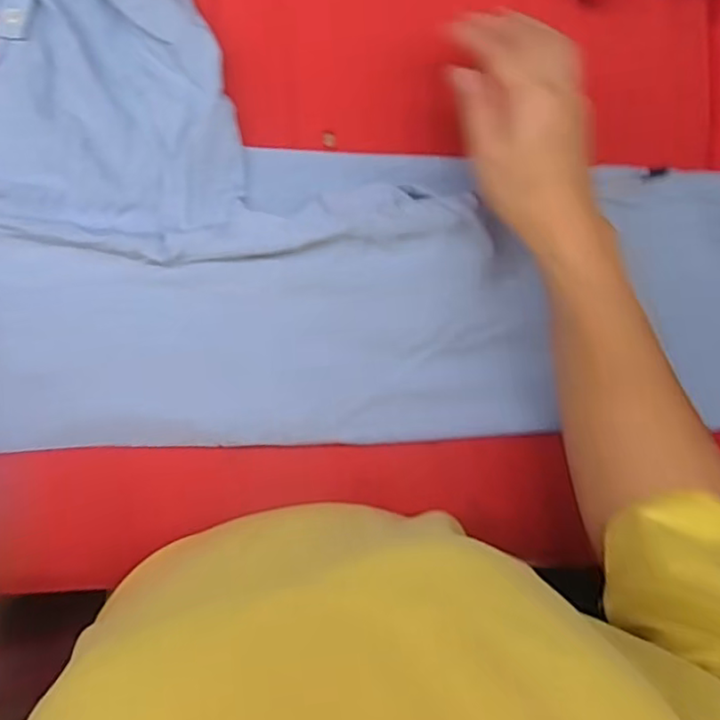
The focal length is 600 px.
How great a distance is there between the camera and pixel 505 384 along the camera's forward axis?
1.520 feet

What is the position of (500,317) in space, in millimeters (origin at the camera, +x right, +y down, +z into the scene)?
(99, -34, 447)

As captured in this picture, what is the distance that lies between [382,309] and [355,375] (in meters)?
0.05

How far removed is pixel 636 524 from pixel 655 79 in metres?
0.35

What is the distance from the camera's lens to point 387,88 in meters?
0.42

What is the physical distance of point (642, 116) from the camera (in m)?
0.49

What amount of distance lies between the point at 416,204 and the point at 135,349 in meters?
0.21

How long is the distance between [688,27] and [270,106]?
34.1cm

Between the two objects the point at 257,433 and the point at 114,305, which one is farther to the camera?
the point at 257,433

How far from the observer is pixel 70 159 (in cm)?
35.2

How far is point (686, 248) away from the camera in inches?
19.01

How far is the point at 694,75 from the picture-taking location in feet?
1.59

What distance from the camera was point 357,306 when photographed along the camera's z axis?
40.0 cm

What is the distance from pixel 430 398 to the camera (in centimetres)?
44.2

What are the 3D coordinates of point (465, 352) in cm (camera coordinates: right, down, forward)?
(7.3, -0.8, 44.6)

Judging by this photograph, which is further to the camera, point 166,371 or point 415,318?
point 415,318

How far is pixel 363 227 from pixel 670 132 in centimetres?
28.1

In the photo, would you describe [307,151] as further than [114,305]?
Yes

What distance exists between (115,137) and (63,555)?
0.28 meters

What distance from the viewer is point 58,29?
0.34 meters

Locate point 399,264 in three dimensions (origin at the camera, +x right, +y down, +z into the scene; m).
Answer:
(0.024, -0.066, 0.403)
